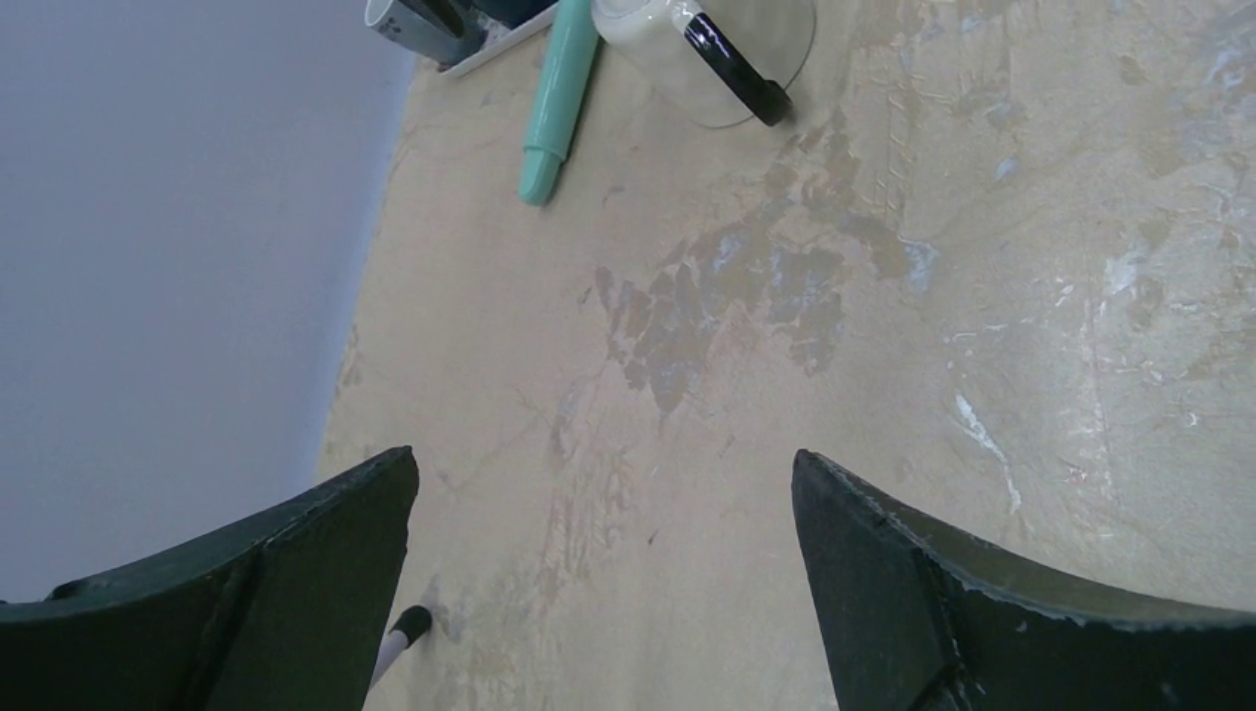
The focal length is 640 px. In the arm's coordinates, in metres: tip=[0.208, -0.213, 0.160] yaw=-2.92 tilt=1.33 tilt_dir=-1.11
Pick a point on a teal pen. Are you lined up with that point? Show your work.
Teal pen: pixel (573, 36)
Going straight down, the gripper lands at: (876, 526)
Offset right in the picture ≈ -0.149 m
Offset up in the picture ≈ 0.343 m
Picture right, in the arm's axes = (cos(yaw), sin(yaw)) = (cos(-2.92), sin(-2.92)) = (-0.976, -0.220)
Picture up, in the arm's axes = (-sin(yaw), cos(yaw)) = (0.220, -0.976)
Move = offset right × picture right + offset up × picture up = -0.149 × (-0.976, -0.220) + 0.343 × (0.220, -0.976) = (0.221, -0.302) m
Goal = tip + move = (0.208, -0.213) + (0.221, -0.302) = (0.429, -0.515) m
Distance to move = √(0.221² + (-0.302)²) = 0.374 m
Lined up (within 0.02 m)? 0.374 ≥ 0.02, so no
